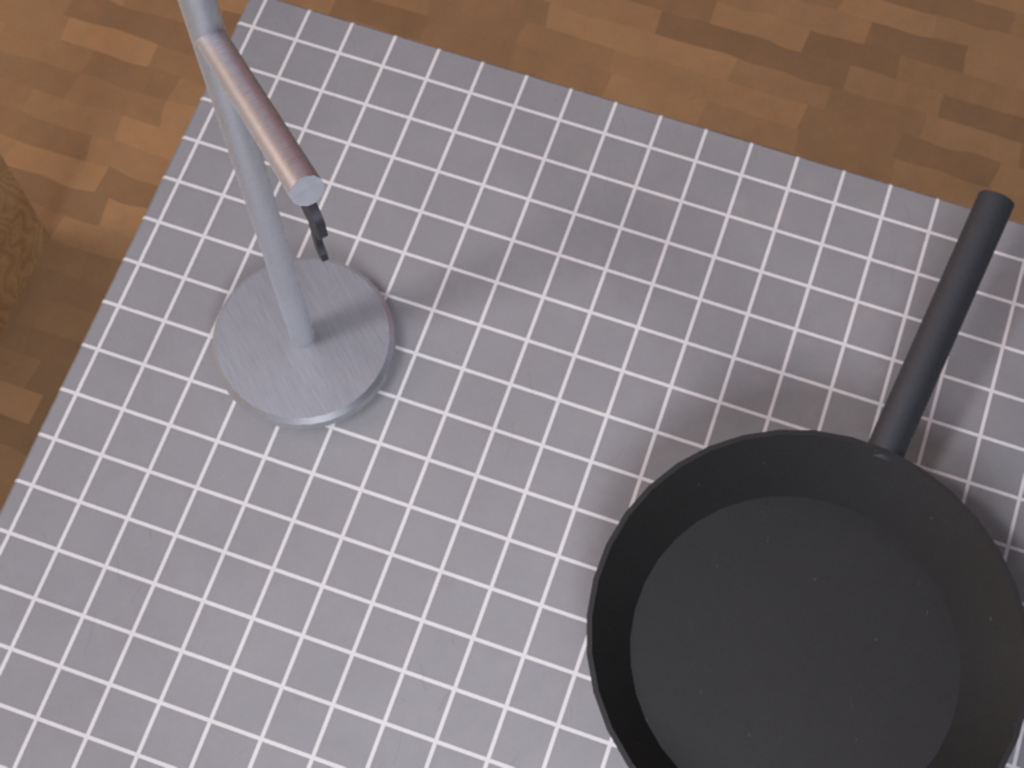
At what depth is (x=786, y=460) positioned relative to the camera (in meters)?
0.896

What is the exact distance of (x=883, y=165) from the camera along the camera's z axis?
1685 millimetres

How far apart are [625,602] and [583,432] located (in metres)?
0.110

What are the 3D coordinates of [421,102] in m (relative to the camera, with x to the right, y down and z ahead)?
(-0.059, -0.183, 1.014)

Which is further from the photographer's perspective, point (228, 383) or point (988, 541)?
point (228, 383)

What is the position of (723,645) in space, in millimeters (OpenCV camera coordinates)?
(120, 148, 882)

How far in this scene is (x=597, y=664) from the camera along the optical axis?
840 millimetres

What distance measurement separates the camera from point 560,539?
2.979ft

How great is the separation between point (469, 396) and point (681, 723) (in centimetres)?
22.9

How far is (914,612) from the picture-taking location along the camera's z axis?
2.916 ft

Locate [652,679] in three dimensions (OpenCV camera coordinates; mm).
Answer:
(79, 166, 875)

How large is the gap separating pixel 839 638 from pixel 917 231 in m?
0.268

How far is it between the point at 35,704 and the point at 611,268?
425 mm

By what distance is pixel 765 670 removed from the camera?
877 mm

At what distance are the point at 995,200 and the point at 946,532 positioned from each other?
0.195 meters

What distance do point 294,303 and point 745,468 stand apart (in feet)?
0.899

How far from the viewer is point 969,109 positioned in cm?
171.0

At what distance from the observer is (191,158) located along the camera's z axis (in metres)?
0.998

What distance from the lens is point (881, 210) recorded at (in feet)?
3.236
